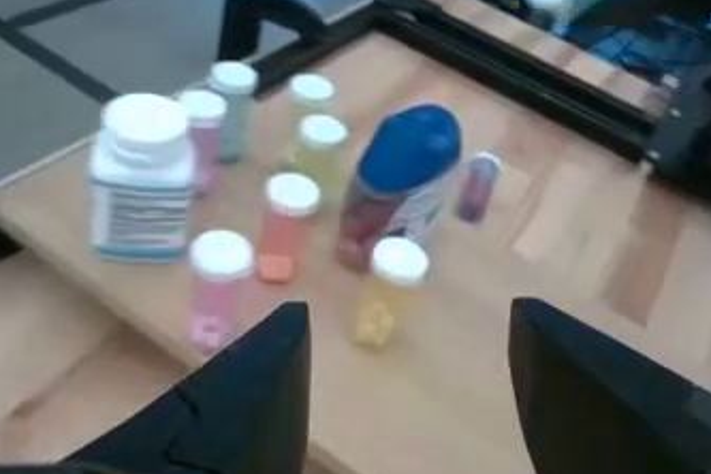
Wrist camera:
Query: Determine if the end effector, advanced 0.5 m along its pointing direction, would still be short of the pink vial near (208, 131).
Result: nope
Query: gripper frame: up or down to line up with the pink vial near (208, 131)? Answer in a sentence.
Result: To aim directly at the pink vial near (208, 131), the end effector must shift, in its own frame, down.
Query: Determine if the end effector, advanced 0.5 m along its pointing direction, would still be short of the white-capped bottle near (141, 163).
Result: nope
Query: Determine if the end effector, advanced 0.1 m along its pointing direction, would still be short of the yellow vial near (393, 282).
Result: yep
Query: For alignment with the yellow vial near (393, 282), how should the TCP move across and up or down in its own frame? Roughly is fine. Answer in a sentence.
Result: Move the gripper 0.01 m right and 0.09 m down.
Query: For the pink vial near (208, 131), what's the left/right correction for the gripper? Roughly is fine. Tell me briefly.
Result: Something like 0.09 m left.
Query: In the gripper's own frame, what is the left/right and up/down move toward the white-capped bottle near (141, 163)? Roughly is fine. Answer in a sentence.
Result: You'd move 0.11 m left and 0.03 m down.
